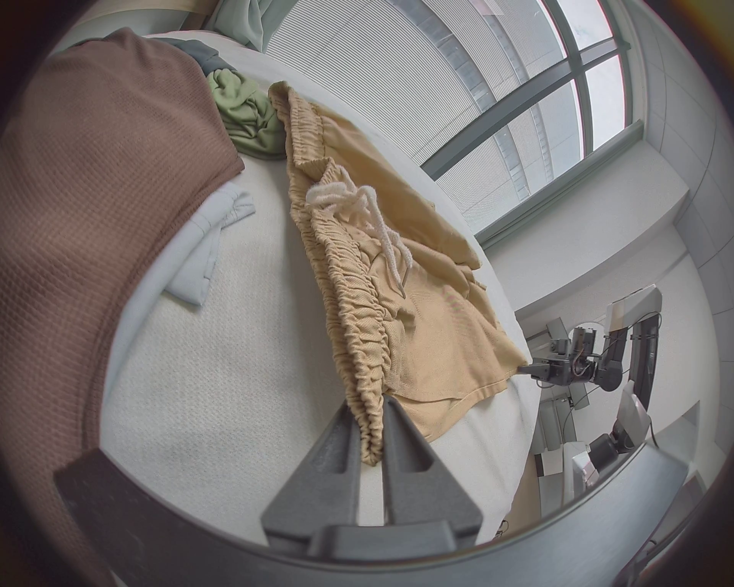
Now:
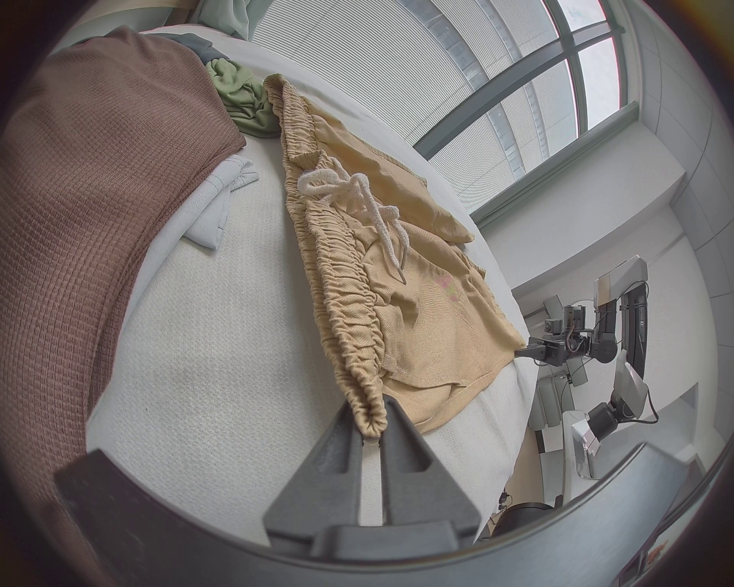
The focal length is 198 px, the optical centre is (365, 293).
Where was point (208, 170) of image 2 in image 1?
[193, 208]
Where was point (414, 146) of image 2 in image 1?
[421, 166]
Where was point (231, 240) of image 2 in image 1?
[219, 293]
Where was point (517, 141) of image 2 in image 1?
[521, 162]
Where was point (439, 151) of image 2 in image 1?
[445, 172]
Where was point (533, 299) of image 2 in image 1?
[535, 321]
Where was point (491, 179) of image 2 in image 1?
[495, 200]
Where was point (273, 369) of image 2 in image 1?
[265, 446]
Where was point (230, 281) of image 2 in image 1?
[217, 345]
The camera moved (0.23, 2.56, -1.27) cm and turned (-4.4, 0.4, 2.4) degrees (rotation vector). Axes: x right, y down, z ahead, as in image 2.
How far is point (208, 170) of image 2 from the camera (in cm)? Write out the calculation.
In image 1: (193, 208)
Lens distortion: too large to triangulate
Depth by eye: about 8.0 cm
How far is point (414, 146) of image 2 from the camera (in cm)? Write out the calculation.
In image 1: (421, 166)
Lens distortion: too large to triangulate
Depth by eye: about 120.1 cm
